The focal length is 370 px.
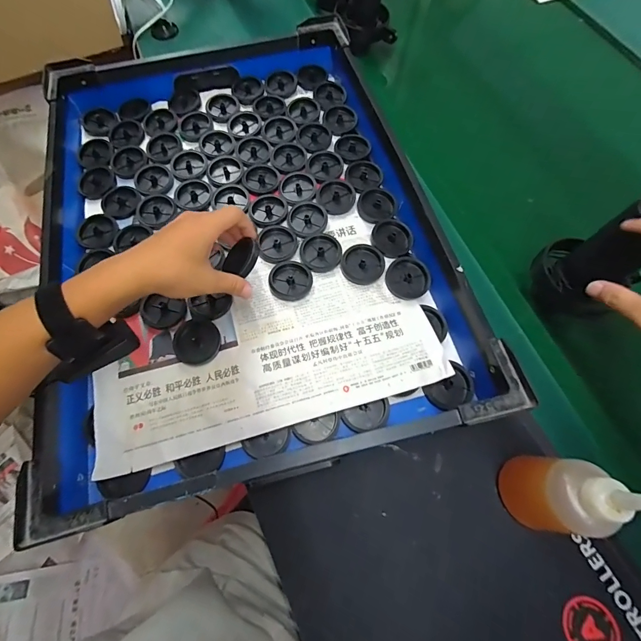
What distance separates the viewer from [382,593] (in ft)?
1.240

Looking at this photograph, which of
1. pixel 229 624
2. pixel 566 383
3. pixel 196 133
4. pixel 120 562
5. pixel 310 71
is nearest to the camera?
pixel 229 624

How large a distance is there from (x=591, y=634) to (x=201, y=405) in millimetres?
415

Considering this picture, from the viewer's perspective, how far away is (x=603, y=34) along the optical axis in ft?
2.380

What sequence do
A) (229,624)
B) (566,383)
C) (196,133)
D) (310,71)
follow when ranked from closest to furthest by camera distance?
(229,624) → (566,383) → (196,133) → (310,71)

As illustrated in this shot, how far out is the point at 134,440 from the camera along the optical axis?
15.17 inches

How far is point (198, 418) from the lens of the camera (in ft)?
1.296

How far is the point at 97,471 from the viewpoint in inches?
14.66

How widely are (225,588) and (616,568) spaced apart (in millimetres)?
402

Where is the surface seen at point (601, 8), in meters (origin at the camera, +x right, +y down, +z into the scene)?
(0.571, -0.640, 0.749)

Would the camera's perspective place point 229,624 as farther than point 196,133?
No

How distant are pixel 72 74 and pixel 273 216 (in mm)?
382

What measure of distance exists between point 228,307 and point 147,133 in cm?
33.0

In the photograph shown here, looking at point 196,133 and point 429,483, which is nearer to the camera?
point 429,483

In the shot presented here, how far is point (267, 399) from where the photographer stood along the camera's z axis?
1.316ft

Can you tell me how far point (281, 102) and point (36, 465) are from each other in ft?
1.870

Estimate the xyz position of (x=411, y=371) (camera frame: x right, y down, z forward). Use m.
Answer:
(0.098, 0.054, 0.421)

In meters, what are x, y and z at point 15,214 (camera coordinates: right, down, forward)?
(-0.763, -0.266, 0.845)

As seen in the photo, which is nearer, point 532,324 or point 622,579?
point 622,579

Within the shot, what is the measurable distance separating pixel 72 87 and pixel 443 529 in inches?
30.21

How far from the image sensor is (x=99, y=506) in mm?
312

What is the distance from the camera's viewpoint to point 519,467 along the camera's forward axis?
39.9 centimetres

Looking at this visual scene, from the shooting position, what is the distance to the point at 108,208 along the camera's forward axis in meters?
0.482
